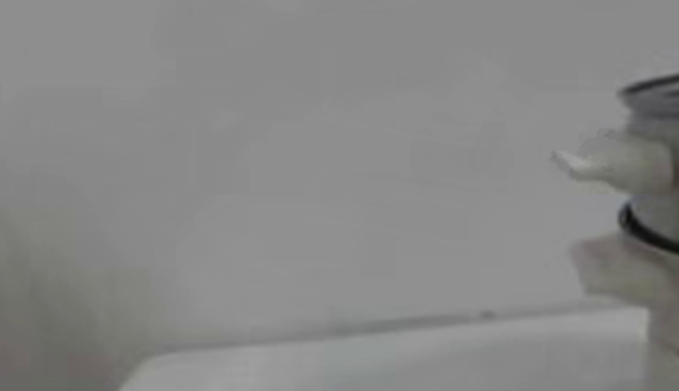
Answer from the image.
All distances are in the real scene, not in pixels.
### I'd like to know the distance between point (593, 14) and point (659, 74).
~80 mm

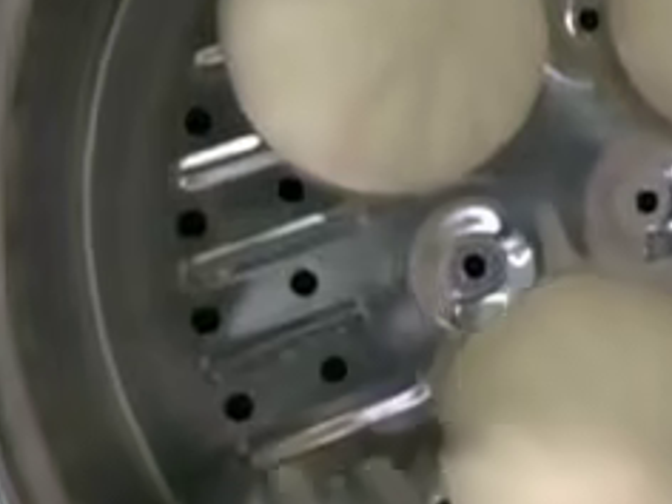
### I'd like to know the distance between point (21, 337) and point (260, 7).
~82 mm

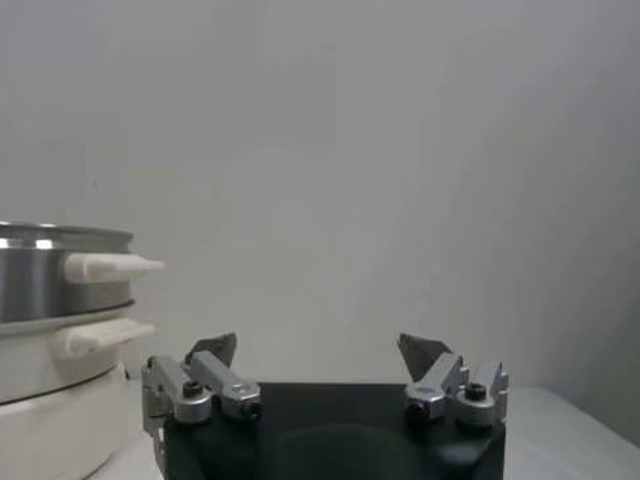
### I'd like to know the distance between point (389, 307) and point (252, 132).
~348 mm

